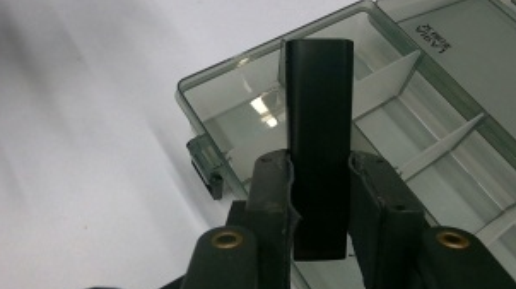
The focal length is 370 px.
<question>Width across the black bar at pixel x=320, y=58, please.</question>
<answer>~1.5 cm.</answer>
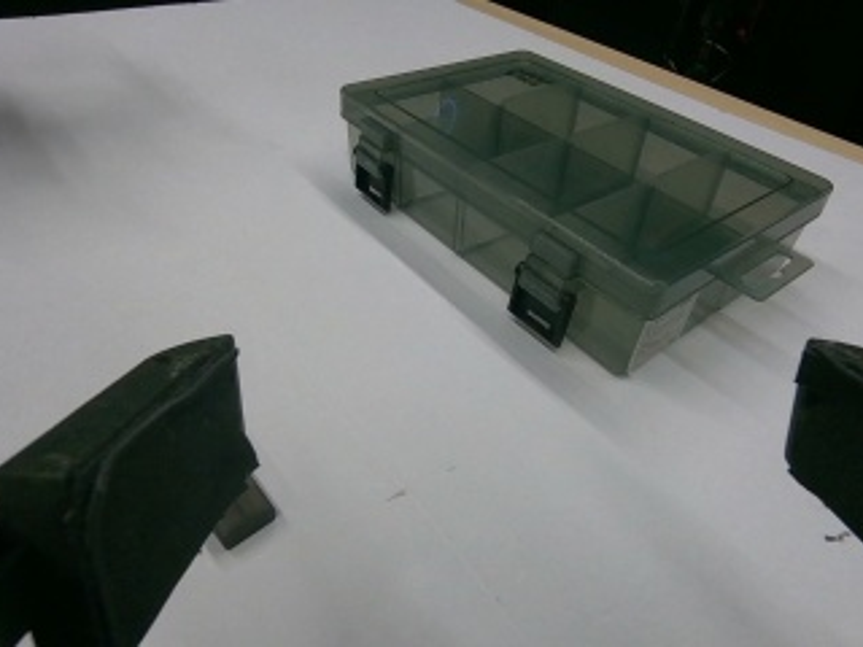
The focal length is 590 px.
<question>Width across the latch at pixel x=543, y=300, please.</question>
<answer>~2.5 cm.</answer>
